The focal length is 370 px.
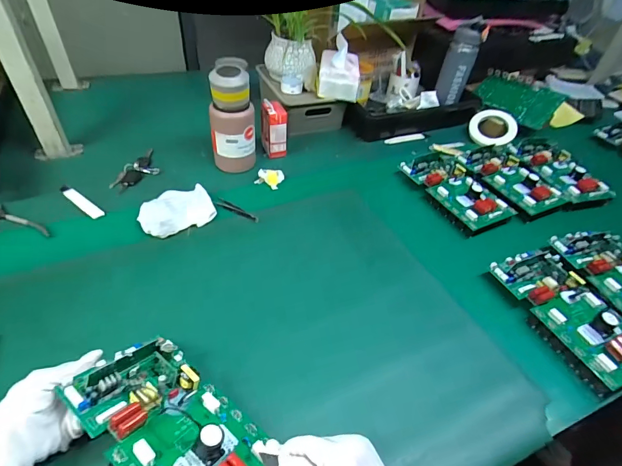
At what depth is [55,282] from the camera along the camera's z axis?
547 millimetres

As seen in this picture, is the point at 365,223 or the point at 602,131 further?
the point at 602,131

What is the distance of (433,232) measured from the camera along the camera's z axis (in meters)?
0.772

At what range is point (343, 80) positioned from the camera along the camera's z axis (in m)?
0.836

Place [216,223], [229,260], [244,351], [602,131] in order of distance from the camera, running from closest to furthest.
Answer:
[244,351]
[229,260]
[216,223]
[602,131]

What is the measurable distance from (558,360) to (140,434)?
21.72 inches

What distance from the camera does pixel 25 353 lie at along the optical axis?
18.82 inches

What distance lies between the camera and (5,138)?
809 mm

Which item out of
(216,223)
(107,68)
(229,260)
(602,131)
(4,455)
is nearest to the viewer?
(4,455)

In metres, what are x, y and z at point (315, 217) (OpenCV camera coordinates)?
(0.009, -0.029, 0.696)

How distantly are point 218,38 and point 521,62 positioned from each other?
0.961 metres

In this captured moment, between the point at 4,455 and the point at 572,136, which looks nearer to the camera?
the point at 4,455

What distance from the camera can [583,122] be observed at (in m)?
1.065

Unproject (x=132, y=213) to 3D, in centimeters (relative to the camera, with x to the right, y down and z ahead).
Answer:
(-32.6, -3.6, 67.4)

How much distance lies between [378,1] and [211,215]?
32.46 inches

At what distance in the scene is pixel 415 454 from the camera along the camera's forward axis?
44.1 centimetres

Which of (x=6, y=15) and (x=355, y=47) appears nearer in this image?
(x=6, y=15)

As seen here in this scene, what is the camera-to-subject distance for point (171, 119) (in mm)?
961

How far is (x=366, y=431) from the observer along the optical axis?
464mm

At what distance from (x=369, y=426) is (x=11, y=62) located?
82.6cm

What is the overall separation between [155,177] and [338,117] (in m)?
0.460

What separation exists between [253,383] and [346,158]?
53.8 cm

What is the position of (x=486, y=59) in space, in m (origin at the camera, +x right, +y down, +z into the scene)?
(0.539, -0.530, 1.131)
